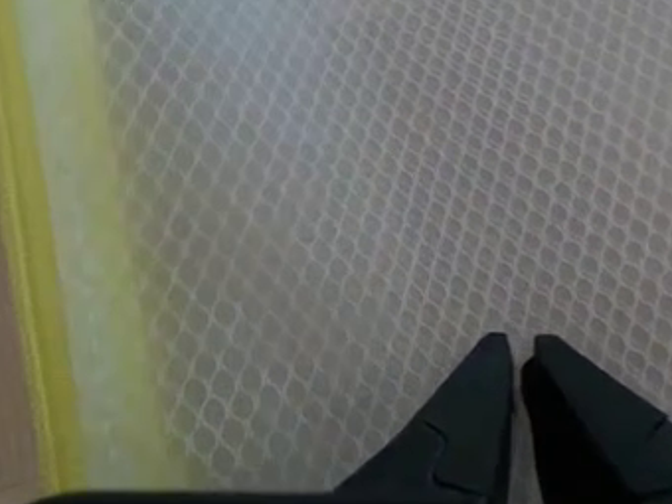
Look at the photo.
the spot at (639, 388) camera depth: 10.3 cm.
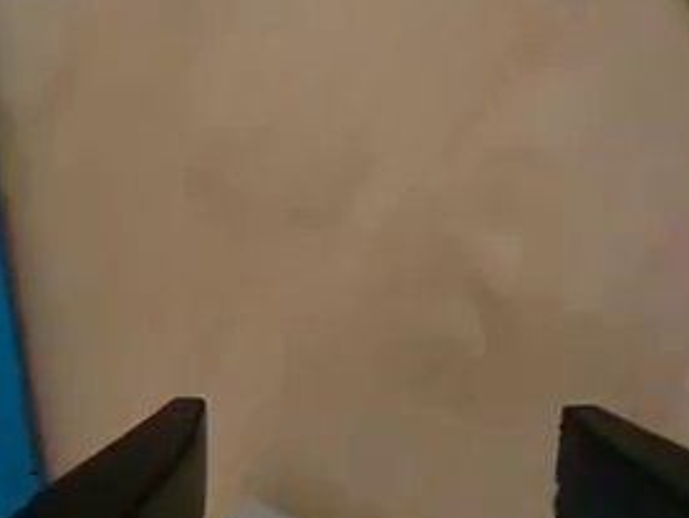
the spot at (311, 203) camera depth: 20.2 cm.
